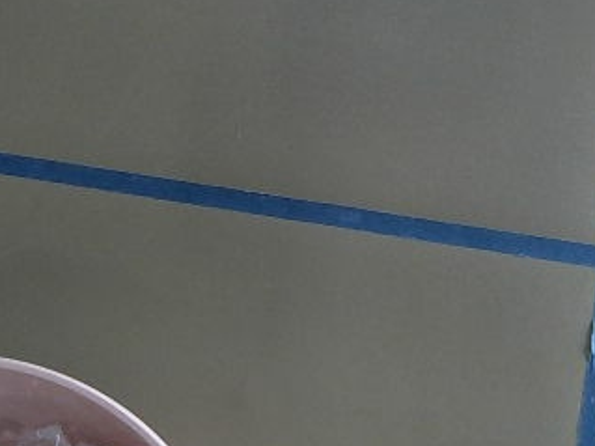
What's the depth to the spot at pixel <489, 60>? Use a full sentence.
Seen from the camera, the spot at pixel <489, 60> lies at a depth of 40 centimeters.
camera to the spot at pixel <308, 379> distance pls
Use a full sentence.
Judging by eye, the spot at pixel <308, 379> is 39 centimeters from the camera.
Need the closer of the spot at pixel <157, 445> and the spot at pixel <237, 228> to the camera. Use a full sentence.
Between the spot at pixel <157, 445> and the spot at pixel <237, 228>, the one more in the foreground is the spot at pixel <157, 445>.
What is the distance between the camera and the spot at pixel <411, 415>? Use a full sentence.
The picture puts the spot at pixel <411, 415> at a depth of 38 centimeters.
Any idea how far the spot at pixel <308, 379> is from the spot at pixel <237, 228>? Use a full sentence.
The spot at pixel <237, 228> lies at a distance from the spot at pixel <308, 379> of about 8 centimeters.
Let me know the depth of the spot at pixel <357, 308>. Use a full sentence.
The distance between the lens and the spot at pixel <357, 308> is 39 centimeters.
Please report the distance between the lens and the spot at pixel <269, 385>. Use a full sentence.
Looking through the camera, the spot at pixel <269, 385> is about 39 centimeters away.
